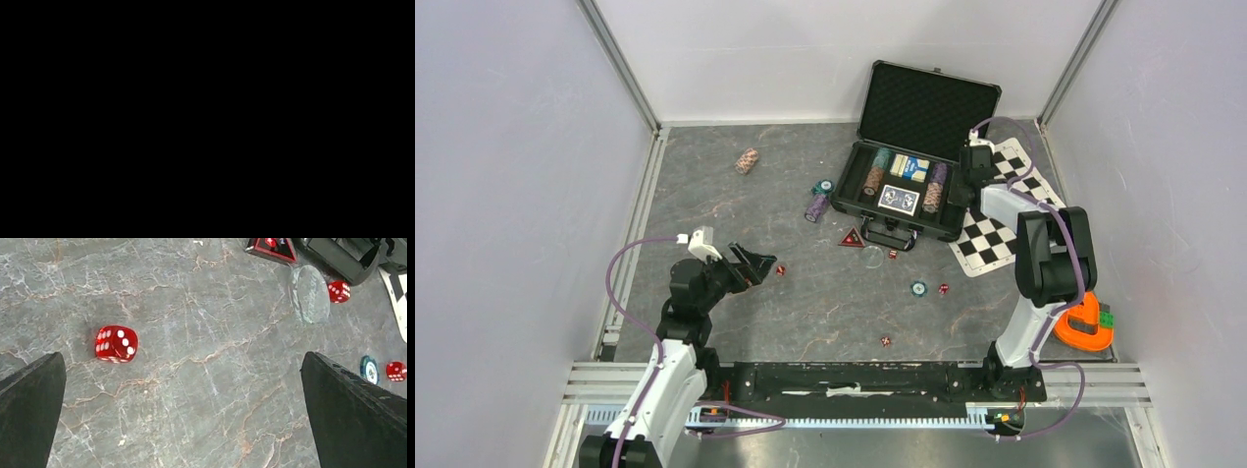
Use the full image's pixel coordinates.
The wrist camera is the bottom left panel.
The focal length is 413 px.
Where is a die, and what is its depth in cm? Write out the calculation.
Pixel: (116, 344)
Edges: (94, 344), (138, 344)
Apparent size = 138 - 94 = 44 px
Real size ≈ 2.4 cm
Depth = focal length × real size / apparent size = 413 × 2.4 / 44 = 22.5 cm
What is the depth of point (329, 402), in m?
0.119
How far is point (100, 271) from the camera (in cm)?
24.2
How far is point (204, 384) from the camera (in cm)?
28.1
